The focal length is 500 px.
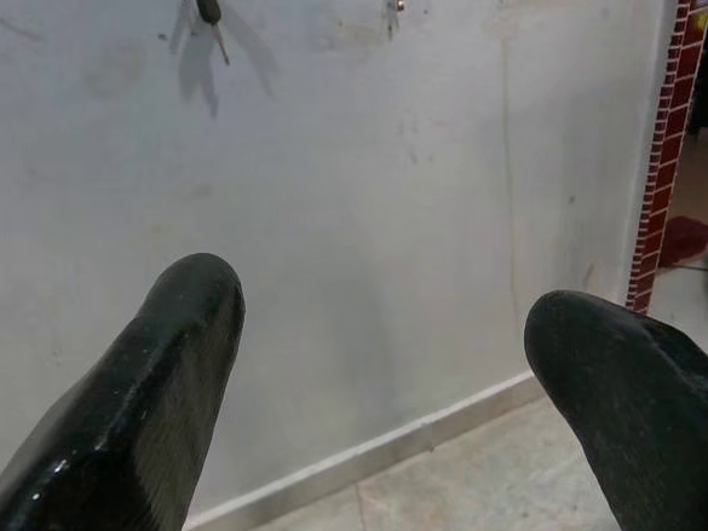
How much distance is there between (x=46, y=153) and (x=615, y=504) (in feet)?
2.203

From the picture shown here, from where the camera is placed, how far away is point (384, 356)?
0.915m

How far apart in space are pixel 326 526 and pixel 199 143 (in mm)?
755

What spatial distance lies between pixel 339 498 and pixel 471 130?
2.477 ft

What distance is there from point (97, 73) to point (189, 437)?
2.017 ft

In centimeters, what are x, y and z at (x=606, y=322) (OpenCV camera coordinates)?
(4.3, 1.0, 8.4)

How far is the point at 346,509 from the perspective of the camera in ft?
3.236

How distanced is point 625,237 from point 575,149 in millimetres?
262

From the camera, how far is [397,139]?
74.8 cm

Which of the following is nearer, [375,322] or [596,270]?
[375,322]

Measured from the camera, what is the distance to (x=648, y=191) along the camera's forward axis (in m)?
0.949

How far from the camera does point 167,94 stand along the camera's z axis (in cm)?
60.4

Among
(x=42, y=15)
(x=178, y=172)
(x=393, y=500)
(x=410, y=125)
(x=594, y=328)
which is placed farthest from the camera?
(x=393, y=500)

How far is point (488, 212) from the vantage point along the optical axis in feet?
2.822

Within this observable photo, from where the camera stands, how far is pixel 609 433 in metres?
0.079

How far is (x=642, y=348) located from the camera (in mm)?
74

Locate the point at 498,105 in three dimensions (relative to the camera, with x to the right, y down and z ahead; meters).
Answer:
(0.227, -0.253, 0.787)

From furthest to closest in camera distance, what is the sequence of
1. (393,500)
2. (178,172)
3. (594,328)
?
(393,500), (178,172), (594,328)

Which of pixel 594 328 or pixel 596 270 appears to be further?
pixel 596 270

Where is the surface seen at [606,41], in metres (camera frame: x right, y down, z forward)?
(0.412, -0.365, 0.809)

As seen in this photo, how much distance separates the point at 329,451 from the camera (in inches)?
38.51

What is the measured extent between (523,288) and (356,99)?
1.666ft

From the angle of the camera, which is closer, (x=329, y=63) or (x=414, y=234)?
(x=329, y=63)
